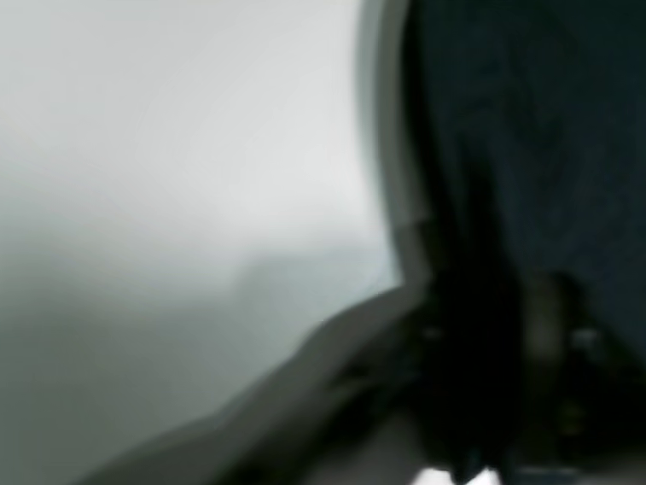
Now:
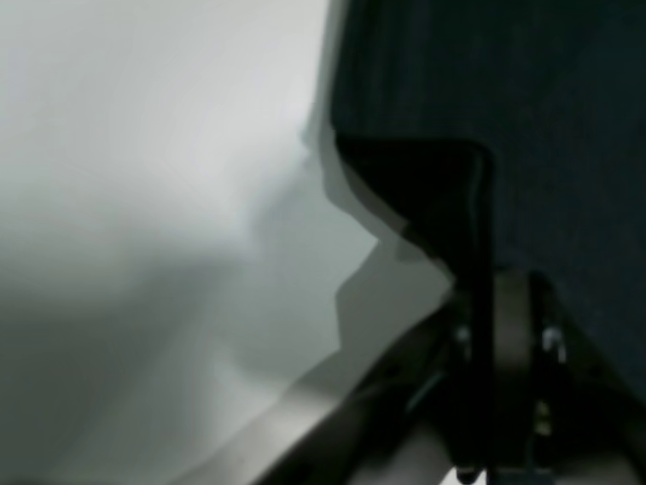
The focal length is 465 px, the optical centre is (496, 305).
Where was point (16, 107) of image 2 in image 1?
out of view
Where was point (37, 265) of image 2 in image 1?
out of view
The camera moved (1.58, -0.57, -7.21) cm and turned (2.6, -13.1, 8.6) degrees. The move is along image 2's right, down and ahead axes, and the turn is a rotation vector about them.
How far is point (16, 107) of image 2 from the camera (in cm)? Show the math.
Match in image 1: out of view, so can't triangulate
Depth by eye ≈ 13.4 cm
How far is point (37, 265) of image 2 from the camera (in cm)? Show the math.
Match in image 1: out of view, so can't triangulate
Depth by eye ≈ 13.4 cm
